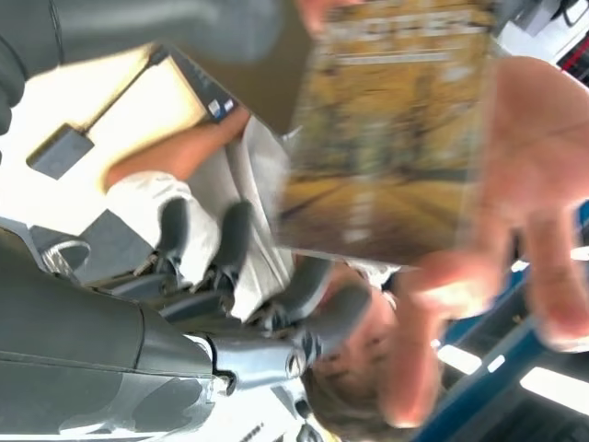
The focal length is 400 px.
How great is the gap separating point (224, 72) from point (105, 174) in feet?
1.01

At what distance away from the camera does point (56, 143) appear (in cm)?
44.6

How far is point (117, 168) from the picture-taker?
0.56 metres

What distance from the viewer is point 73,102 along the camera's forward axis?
43.7cm

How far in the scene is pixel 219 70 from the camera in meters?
0.35

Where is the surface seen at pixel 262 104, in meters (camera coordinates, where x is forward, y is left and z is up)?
(0.319, 0.026, 0.094)

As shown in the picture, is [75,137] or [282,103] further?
[75,137]

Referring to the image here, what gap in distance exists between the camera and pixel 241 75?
338 mm

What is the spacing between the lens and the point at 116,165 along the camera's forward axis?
0.56 metres

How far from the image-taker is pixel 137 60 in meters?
0.46

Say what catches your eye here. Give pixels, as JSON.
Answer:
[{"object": "card", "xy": [388, 129]}]

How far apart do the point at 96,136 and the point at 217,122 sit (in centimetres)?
21.4

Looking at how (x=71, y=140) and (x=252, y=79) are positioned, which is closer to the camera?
(x=252, y=79)

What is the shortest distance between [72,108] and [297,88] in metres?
0.29

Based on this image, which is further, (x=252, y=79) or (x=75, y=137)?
(x=75, y=137)

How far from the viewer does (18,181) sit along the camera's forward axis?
0.46 metres

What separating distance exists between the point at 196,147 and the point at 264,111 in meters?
0.34

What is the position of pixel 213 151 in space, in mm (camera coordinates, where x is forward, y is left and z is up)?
(661, 138, 117)
